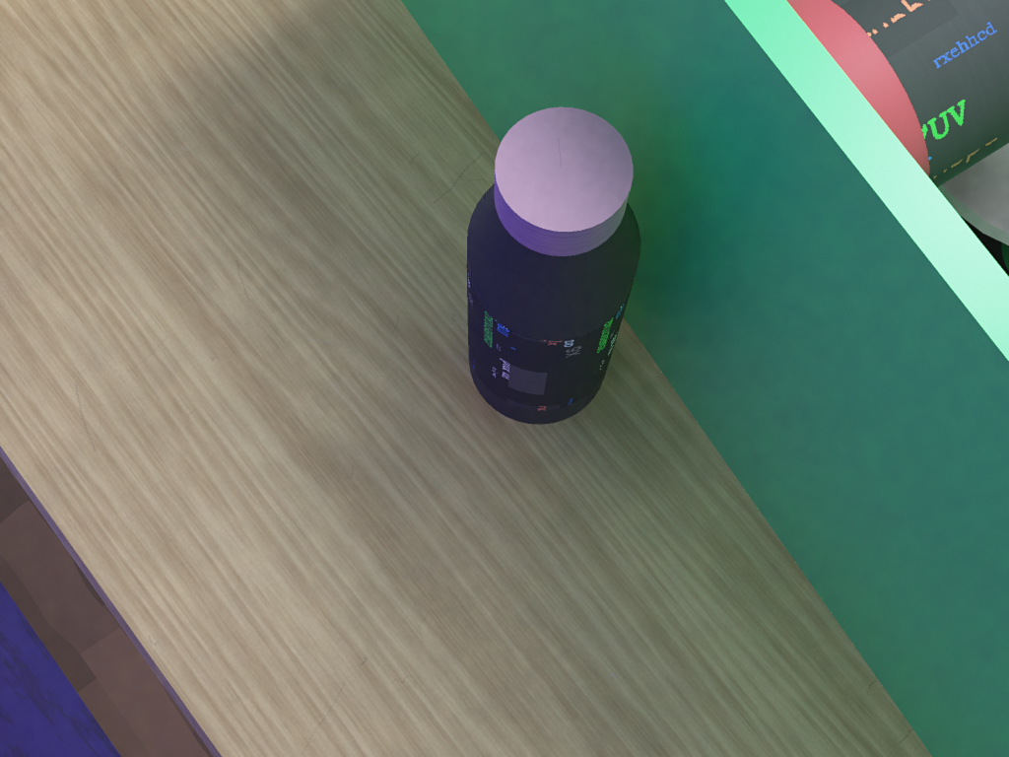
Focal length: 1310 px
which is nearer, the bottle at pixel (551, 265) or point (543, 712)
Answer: bottle at pixel (551, 265)
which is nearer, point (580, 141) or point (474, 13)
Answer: point (580, 141)
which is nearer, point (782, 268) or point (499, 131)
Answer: point (782, 268)
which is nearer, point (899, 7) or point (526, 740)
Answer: point (899, 7)
